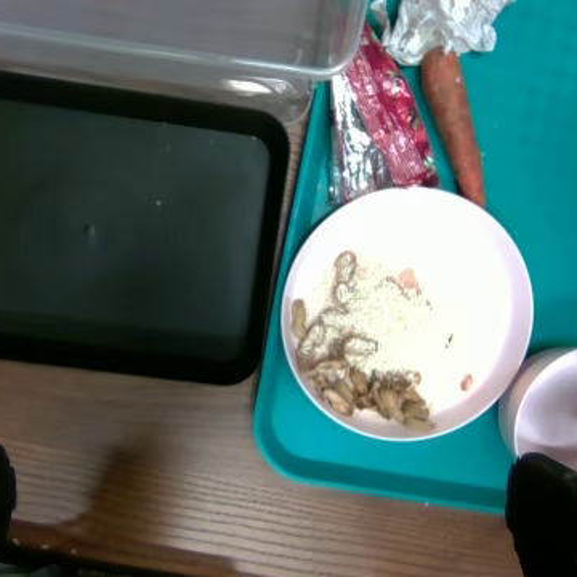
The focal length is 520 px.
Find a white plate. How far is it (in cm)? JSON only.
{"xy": [415, 229], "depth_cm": 38.3}
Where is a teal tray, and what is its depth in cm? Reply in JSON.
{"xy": [572, 88], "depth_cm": 38.9}
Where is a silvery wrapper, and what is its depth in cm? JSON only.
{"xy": [447, 24], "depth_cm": 34.9}
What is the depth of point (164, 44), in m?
0.366
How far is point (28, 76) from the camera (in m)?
0.353
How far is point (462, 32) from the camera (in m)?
0.354
